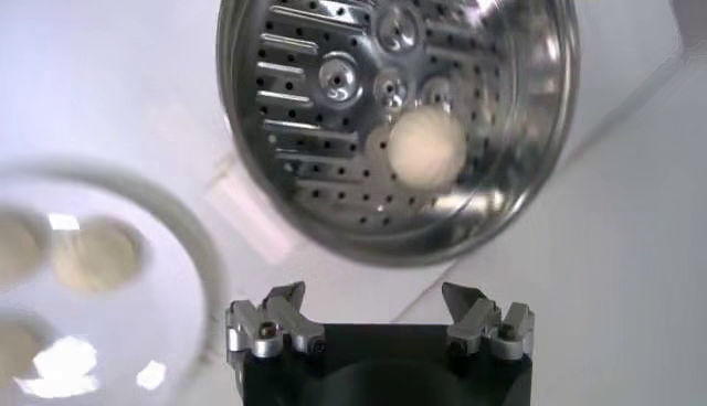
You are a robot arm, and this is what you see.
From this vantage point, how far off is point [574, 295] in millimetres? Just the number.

660

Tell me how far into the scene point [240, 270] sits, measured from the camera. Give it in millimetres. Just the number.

476

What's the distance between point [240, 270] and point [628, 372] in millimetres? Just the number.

803

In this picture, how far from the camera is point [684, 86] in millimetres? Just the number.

643

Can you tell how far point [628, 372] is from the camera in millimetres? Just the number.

740

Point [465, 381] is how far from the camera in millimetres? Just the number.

133

